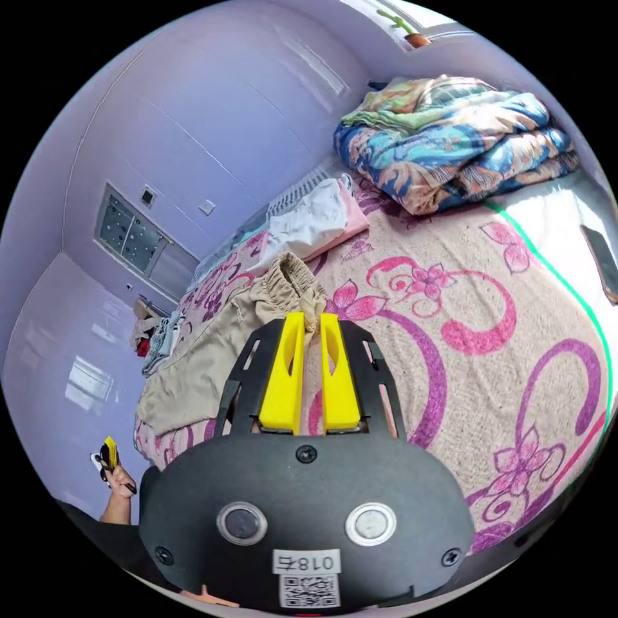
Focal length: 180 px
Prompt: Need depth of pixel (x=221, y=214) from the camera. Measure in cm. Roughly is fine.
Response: 114 centimeters.

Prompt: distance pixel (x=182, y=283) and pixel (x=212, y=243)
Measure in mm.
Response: 675 millimeters.

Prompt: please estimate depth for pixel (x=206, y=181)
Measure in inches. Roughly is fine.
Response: 36 inches.

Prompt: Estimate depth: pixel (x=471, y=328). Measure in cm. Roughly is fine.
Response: 14 centimeters.

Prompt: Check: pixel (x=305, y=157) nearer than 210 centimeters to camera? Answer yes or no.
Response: Yes.

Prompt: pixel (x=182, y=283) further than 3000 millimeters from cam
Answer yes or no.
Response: No.

